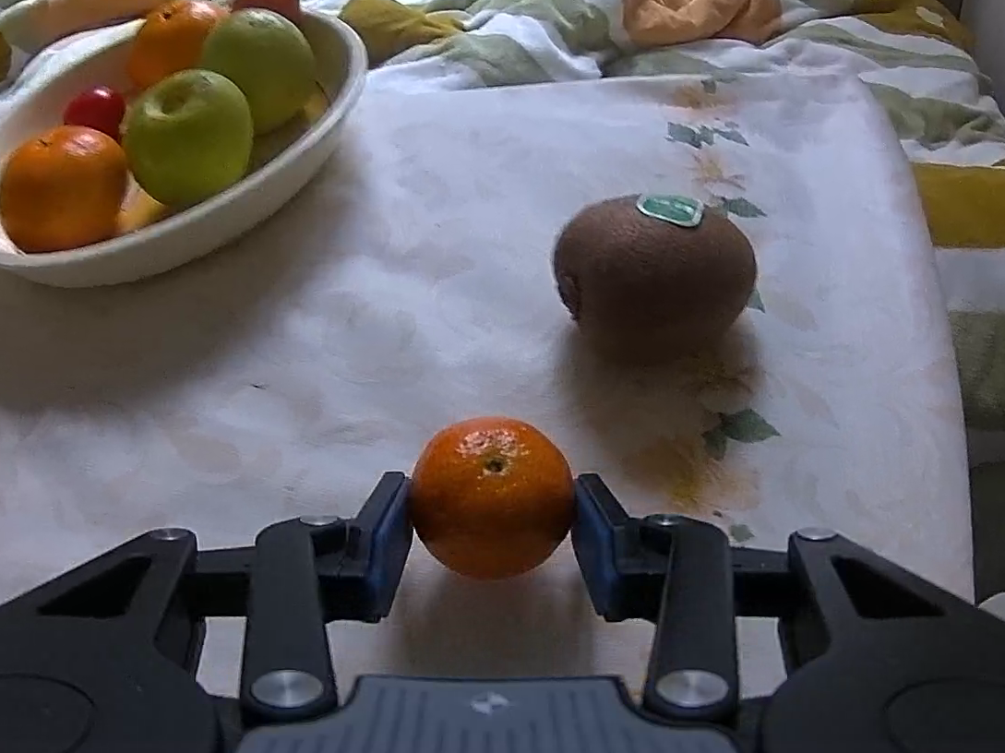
Query: In pixel coordinates with the origin at the top-left and y increasing downward, which has the smaller y value: the little red fruit at [95, 106] or the small orange at [489, 485]?
Result: the little red fruit
Query: Which direction, right or left, would you tug the green apple at [187, 136] to get it farther from the middle of the image?
Result: left
Query: Of the small orange at [489, 485] and the green apple at [187, 136], how many sit further left in the photo than the green apple at [187, 136]: none or one?
Result: none
Query: If this image were a map with north pointing down, which of the small orange at [489, 485] or the green apple at [187, 136] would lie further north?
Result: the small orange
Query: A helper must lay a rope straight from the camera to one object. Which requires the longest rope, the little red fruit at [95, 106] or the sticker at [679, 210]?
Result: the little red fruit
